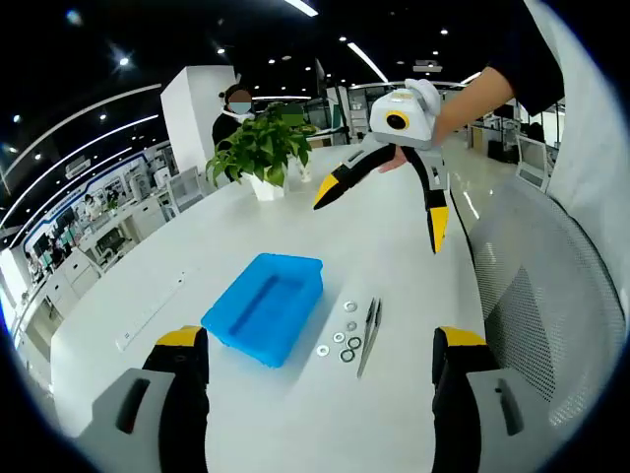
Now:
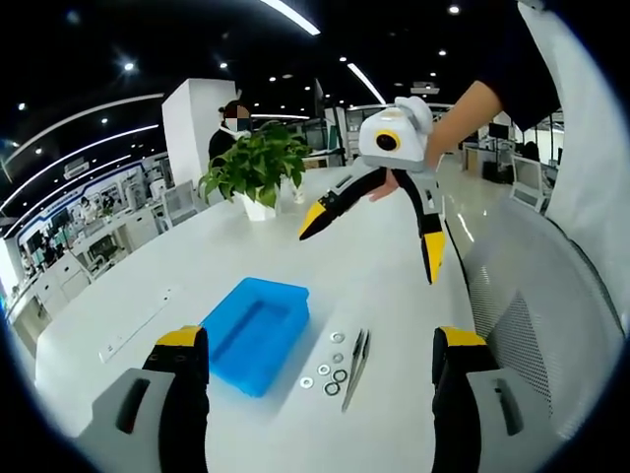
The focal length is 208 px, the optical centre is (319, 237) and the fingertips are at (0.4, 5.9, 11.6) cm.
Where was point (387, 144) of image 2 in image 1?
[396, 123]
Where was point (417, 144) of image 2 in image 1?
[425, 124]
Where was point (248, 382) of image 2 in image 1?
[266, 354]
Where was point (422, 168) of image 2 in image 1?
[430, 146]
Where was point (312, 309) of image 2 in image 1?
[325, 280]
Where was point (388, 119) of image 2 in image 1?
[398, 101]
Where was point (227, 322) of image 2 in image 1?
[244, 298]
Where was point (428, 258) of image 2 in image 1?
[433, 230]
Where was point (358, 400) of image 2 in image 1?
[372, 367]
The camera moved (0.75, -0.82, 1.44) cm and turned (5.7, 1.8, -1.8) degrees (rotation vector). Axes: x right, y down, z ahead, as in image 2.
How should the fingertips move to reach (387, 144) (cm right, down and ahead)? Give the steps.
In image 1: (396, 123)
Lens distortion: too large to triangulate
Depth ≈ 19.4 cm
Right of the camera ≈ 7.1 cm
Down from the camera ≈ -9.7 cm
From the fingertips = (right, down, depth) - fingertips = (7.1, -9.7, 19.4) - (0.4, 5.9, 11.6) = (6.7, -15.6, 7.8) cm
Is that point where the fingertips would close? no
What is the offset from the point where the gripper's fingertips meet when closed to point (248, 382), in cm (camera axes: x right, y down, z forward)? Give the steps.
In image 1: (266, 354)
Lens distortion: too large to triangulate
Depth ≈ 16.3 cm
Right of the camera ≈ -7.1 cm
Down from the camera ≈ 14.6 cm
From the fingertips = (right, down, depth) - fingertips = (-7.1, 14.6, 16.3) - (0.4, 5.9, 11.6) = (-7.5, 8.7, 4.7) cm
Is that point where the fingertips would close? no
